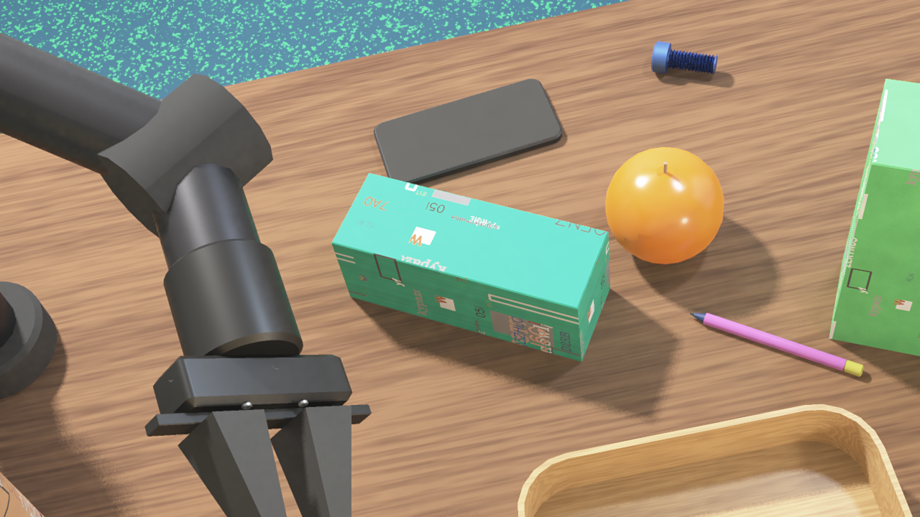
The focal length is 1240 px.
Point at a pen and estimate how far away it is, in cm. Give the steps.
Location: (780, 343)
Endpoints: (690, 313), (862, 371)
Size in pixels = sqrt((862 - 690)^2 + (371 - 313)^2) = 182 px
Real size ≈ 12.0 cm
Depth = focal length * real size / size in pixels = 1240 * 12.0 / 182 = 81.8 cm
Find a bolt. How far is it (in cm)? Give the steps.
Location: (681, 59)
Endpoints: (652, 56), (716, 65)
Size in pixels = sqrt((716 - 652)^2 + (65 - 56)^2) = 65 px
Real size ≈ 5.1 cm
Depth = focal length * real size / size in pixels = 1240 * 5.1 / 65 = 97.3 cm
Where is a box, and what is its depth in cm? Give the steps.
Location: (475, 265)
Endpoints: (341, 225), (605, 299)
Size in pixels = sqrt((605 - 341)^2 + (299 - 225)^2) = 274 px
Real size ≈ 19.2 cm
Depth = focal length * real size / size in pixels = 1240 * 19.2 / 274 = 86.9 cm
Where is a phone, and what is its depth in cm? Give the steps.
Location: (468, 133)
Endpoints: (382, 159), (551, 107)
Size in pixels = sqrt((551 - 382)^2 + (159 - 107)^2) = 177 px
Real size ≈ 14.1 cm
Depth = focal length * real size / size in pixels = 1240 * 14.1 / 177 = 98.8 cm
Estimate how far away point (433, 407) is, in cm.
85.7
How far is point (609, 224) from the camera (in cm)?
88.1
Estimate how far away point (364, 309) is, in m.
0.909
